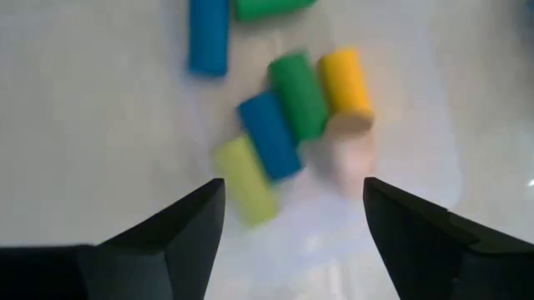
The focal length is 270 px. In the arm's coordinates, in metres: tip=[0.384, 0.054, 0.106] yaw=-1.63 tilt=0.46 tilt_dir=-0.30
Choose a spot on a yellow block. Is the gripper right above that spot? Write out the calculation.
Yellow block: pixel (238, 162)
Where the gripper would land: (268, 185)
Offset right in the picture ≈ -0.022 m
Offset up in the picture ≈ 0.016 m
Picture right, in the arm's axes = (cos(yaw), sin(yaw)) = (cos(-1.63), sin(-1.63)) = (-0.059, -0.998)
Picture up, in the arm's axes = (-sin(yaw), cos(yaw)) = (0.998, -0.059)
Move = offset right × picture right + offset up × picture up = -0.022 × (-0.059, -0.998) + 0.016 × (0.998, -0.059) = (0.017, 0.021) m
New position = tip + move = (0.384, 0.054) + (0.017, 0.021) = (0.401, 0.075) m
Distance to move = √(0.017² + 0.021²) = 0.027 m
Lined up (within 0.02 m)? 0.027 ≥ 0.02, so no
